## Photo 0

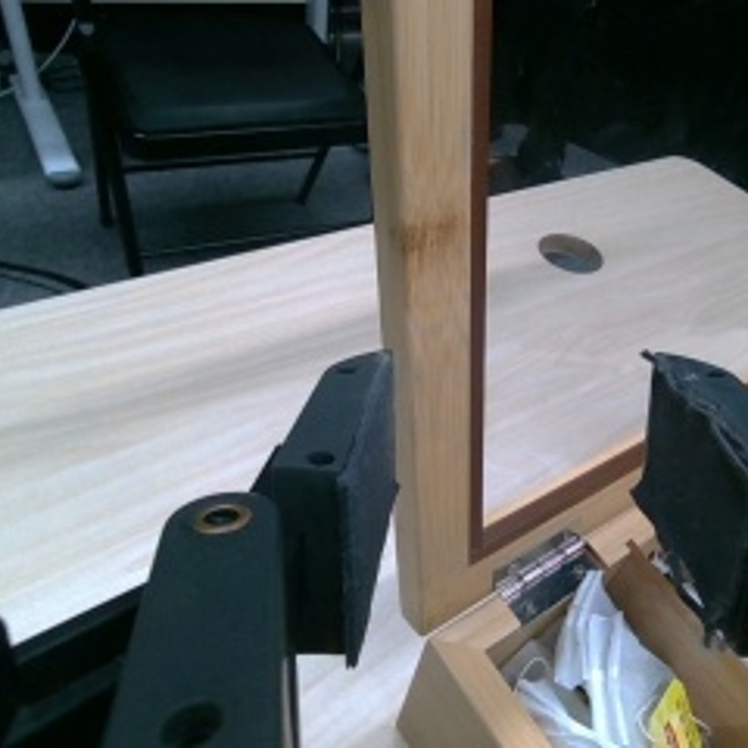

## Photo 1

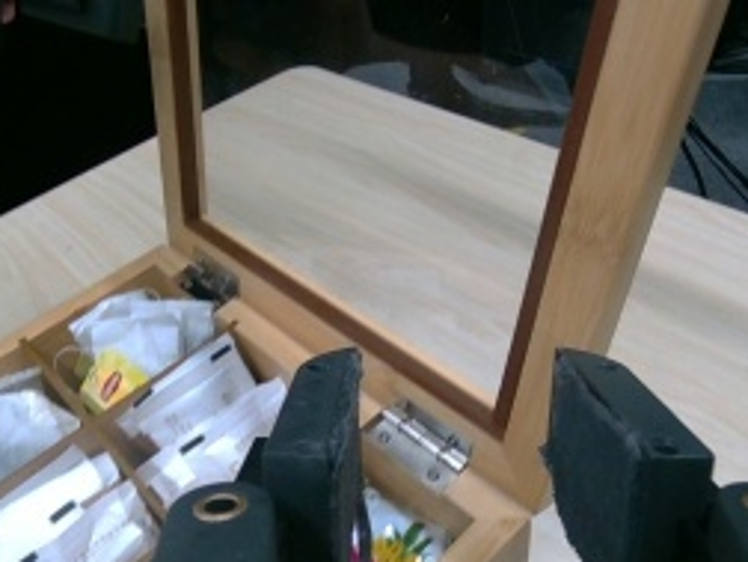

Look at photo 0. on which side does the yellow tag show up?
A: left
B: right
B: right

